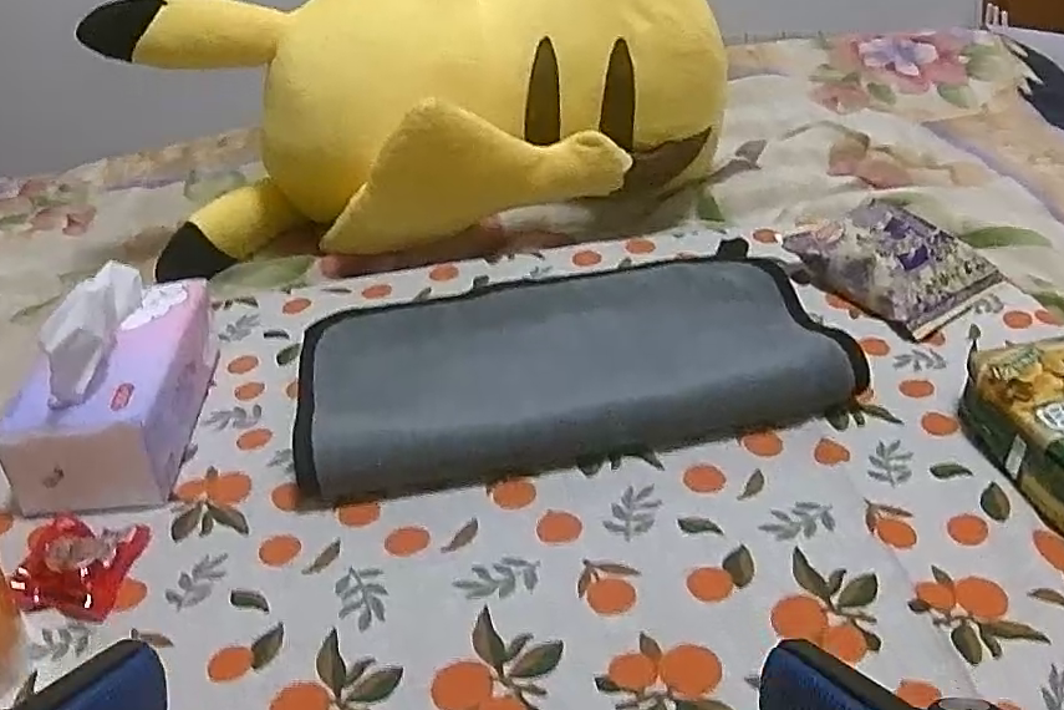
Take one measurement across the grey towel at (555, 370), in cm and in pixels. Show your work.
Real span ≈ 30.4 cm
Opposite edges: (296, 416), (820, 324)
Apparent span = √((820 − 296)² + (416 − 324)²) = 532 px
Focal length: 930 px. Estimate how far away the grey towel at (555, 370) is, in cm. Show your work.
Depth = focal length × real span ÷ apparent span = 930 × 30.4 ÷ 532 = 53.1 cm
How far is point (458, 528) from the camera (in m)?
0.430
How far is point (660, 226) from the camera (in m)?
0.709
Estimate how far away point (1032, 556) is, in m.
0.360
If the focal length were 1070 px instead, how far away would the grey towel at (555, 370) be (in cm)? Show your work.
Depth = focal length × real span ÷ apparent span = 1070 × 30.4 ÷ 532 = 61.1 cm
